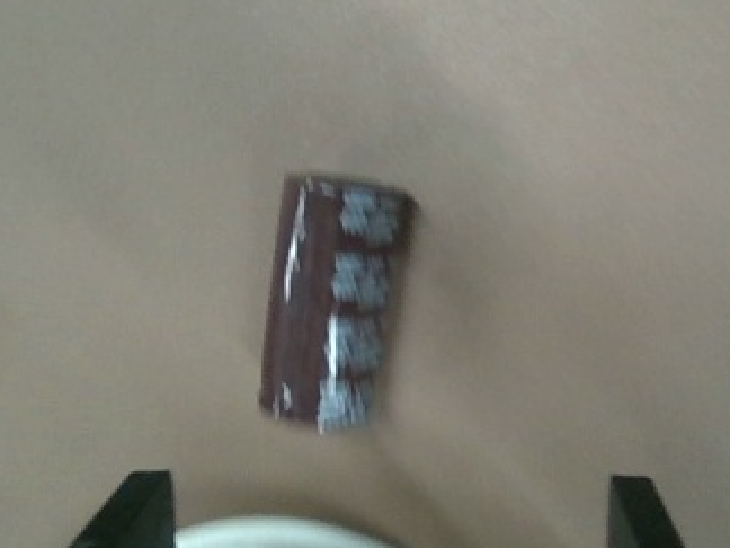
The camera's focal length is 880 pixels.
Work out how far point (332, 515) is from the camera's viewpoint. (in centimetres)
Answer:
about 25.1 cm
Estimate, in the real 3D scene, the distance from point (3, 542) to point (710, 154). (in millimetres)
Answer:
about 232 mm
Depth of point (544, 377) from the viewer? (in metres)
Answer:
about 0.230 m
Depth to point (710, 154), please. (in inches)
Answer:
about 8.3 in
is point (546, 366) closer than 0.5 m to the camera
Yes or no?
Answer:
yes
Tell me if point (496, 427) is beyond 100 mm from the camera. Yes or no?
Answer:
yes
